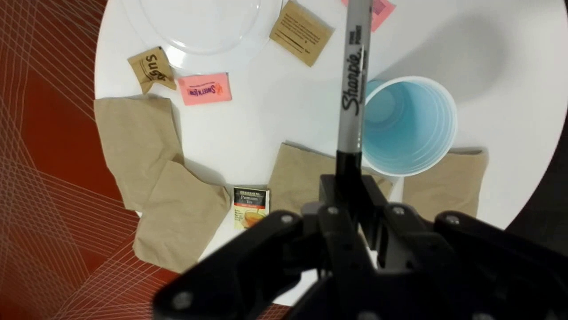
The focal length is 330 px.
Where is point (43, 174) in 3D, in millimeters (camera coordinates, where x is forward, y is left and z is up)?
(730, 544, -32)

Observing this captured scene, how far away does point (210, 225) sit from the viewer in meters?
0.468

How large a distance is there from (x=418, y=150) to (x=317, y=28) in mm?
179

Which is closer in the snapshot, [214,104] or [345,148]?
[345,148]

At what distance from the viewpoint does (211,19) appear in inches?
14.88

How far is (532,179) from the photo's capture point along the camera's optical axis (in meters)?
0.452

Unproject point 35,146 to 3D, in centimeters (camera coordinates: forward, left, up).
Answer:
(70.6, 54.4, 3.2)

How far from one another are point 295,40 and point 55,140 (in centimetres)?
60.7

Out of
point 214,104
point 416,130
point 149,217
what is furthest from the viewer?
point 149,217

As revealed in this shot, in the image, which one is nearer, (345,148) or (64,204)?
(345,148)

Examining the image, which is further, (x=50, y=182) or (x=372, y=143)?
(x=50, y=182)

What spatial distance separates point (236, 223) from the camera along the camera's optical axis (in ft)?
1.530

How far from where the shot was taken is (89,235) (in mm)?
786

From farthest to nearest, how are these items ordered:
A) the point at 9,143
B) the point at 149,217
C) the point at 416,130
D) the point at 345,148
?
1. the point at 9,143
2. the point at 149,217
3. the point at 416,130
4. the point at 345,148

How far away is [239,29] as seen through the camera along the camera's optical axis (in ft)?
1.251

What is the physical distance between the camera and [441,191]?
1.513 ft

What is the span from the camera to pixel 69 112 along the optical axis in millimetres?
679

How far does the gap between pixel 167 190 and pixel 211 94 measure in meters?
0.147

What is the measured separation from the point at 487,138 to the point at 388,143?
165 millimetres

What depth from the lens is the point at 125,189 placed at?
0.454 m

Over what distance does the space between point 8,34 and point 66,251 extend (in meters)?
0.498

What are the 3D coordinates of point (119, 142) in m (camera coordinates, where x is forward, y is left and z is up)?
(0.431, 0.221, 0.024)

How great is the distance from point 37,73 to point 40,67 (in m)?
0.013
